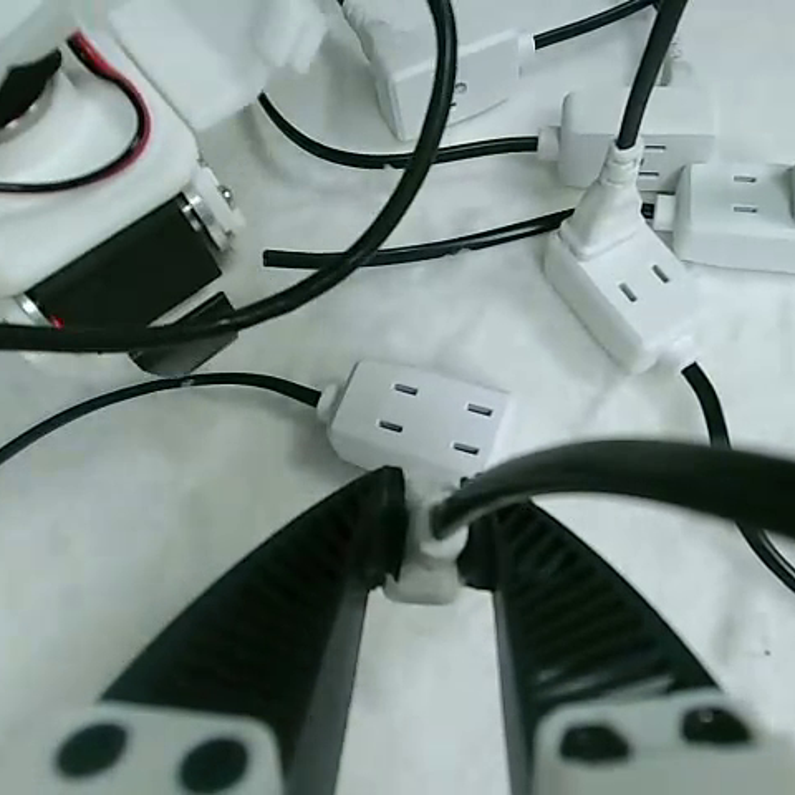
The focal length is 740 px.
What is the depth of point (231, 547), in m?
0.209
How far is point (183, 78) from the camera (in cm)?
14.4
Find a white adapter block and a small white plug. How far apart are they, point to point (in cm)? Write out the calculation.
White adapter block: at (729, 214), depth ≈ 22.7 cm
Small white plug: at (615, 274), depth ≈ 21.9 cm
Gap in the image plane ≈ 4.1 cm
Depth gap = 22.7 − 21.9 = 0.8 cm
Distance = √(gap in the image plane² + depth gap²) = √(4.1² + 0.8²) = 4.2 cm
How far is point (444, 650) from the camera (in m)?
0.196
